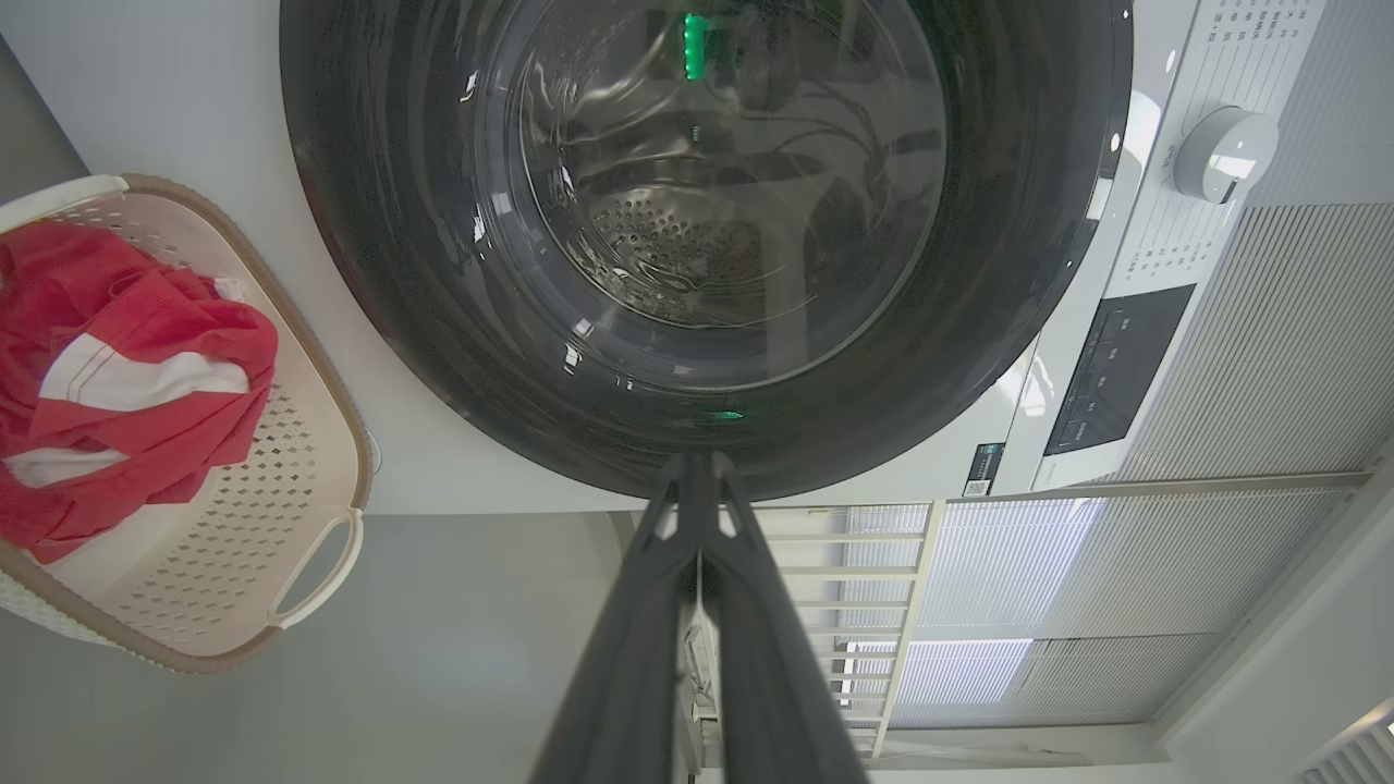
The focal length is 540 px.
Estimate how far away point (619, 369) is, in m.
0.416
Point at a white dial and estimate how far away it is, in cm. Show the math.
Pixel: (1232, 143)
Opposite edges: (1211, 202), (1240, 108)
Apparent size = √((1240 − 1211)² + (202 − 108)²) = 98 px
True size ≈ 5.5 cm
Depth = focal length × true size ÷ apparent size = 540 × 5.5 ÷ 98 = 30.3 cm
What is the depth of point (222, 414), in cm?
31.3
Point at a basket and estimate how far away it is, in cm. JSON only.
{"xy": [167, 591], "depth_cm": 35.7}
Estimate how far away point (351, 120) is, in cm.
29.9
